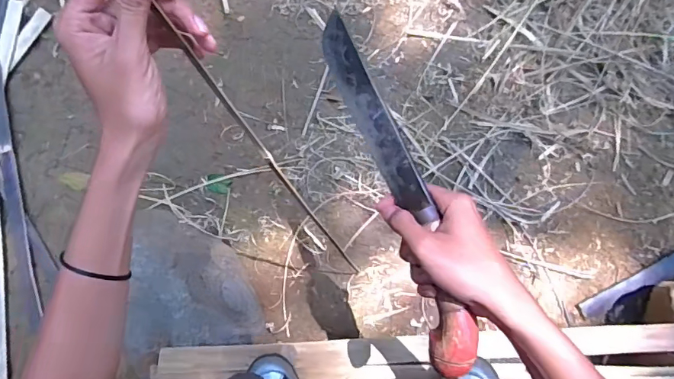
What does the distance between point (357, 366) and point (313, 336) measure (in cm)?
20.3

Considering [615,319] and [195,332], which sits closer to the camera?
[195,332]

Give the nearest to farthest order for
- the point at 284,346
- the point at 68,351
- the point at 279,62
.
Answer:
the point at 68,351, the point at 284,346, the point at 279,62

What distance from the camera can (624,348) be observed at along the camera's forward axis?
72.1cm

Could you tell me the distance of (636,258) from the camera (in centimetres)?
87.8

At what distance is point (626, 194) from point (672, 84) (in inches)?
8.71

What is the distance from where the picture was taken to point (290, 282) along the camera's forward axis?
0.904 metres

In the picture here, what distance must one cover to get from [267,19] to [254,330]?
2.162ft

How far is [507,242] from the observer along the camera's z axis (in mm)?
906

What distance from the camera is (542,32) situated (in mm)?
941

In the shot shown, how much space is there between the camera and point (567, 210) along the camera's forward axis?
35.40 inches

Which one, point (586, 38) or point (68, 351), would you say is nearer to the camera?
point (68, 351)

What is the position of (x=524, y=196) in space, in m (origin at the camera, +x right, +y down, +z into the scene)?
(0.367, 0.014, 0.913)

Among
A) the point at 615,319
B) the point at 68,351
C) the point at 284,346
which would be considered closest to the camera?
the point at 68,351

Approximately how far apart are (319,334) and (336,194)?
0.278 meters

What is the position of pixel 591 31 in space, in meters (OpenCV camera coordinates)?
(0.497, -0.308, 0.927)

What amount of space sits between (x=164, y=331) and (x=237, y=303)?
0.399 ft

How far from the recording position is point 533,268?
2.916 feet

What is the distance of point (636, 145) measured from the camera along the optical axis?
0.917m

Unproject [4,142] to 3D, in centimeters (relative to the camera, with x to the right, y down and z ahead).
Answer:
(-71.9, -10.0, 96.5)

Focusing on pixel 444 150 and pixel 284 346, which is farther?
pixel 444 150

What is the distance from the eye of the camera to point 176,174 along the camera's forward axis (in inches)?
37.32

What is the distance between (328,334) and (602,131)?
0.667 m
